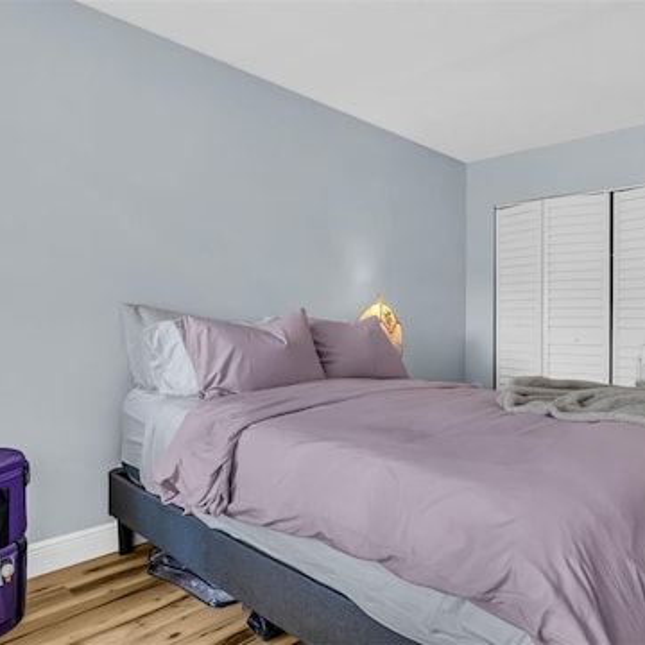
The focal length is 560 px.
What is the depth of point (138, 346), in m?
2.545
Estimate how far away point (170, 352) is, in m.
2.412
